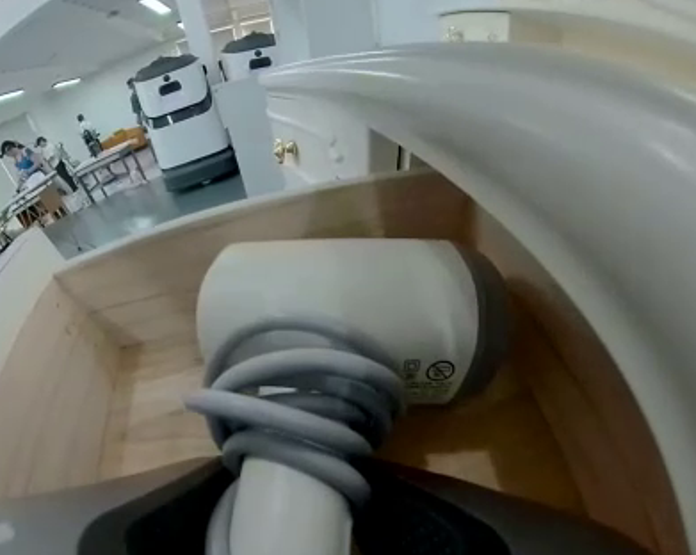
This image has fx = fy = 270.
Which one's further back, the spot at column 218, row 530 or the spot at column 218, row 358?
The spot at column 218, row 358
Which one's further back, the hair dryer at column 333, row 333 or the spot at column 497, row 465?
The spot at column 497, row 465
Which one's further back, the spot at column 399, row 185 or the spot at column 287, row 144?
The spot at column 287, row 144
From the camera, how far is the spot at column 536, row 458?
11.0 centimetres
